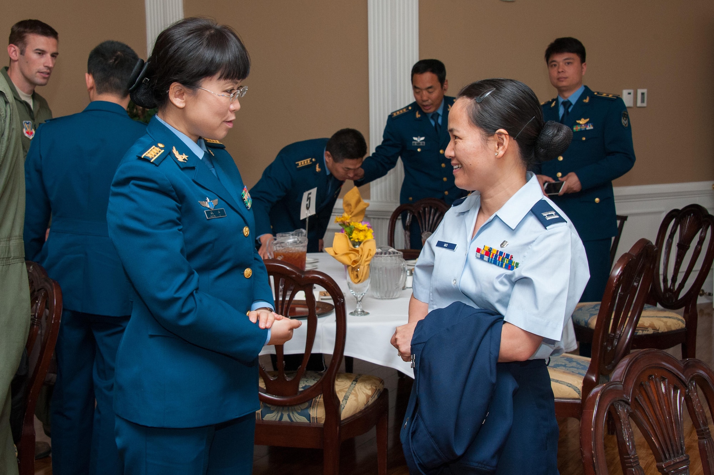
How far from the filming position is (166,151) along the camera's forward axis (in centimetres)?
115

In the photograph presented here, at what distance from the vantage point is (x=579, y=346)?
3195 mm

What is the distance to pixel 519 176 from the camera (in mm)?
1272

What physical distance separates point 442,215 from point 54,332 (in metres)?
2.36

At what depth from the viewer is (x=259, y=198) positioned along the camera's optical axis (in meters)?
3.07

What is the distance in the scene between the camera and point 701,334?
3920mm

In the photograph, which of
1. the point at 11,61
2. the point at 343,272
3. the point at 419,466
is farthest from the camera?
the point at 11,61

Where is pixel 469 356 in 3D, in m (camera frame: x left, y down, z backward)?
(-0.21, 0.22, -1.11)

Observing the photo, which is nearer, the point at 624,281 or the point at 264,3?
the point at 624,281

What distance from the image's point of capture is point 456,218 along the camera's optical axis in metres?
1.35

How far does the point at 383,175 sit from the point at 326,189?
0.77 meters

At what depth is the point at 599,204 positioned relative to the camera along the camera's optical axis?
3.26 meters

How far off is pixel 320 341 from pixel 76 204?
37.7 inches

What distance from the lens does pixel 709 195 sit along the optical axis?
4715mm

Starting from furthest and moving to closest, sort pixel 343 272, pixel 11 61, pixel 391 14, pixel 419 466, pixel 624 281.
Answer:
pixel 391 14
pixel 11 61
pixel 343 272
pixel 624 281
pixel 419 466

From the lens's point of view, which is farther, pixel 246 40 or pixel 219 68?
pixel 246 40

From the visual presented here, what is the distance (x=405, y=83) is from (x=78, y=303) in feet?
9.24

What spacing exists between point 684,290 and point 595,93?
2.32 metres

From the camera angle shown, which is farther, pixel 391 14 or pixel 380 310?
pixel 391 14

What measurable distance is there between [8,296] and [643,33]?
4463mm

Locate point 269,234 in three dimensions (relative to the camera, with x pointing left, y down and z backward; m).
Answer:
(0.41, -0.02, -2.80)

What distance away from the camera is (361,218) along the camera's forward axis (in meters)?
2.54

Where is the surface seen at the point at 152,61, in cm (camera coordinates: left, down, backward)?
(40, -34, -118)
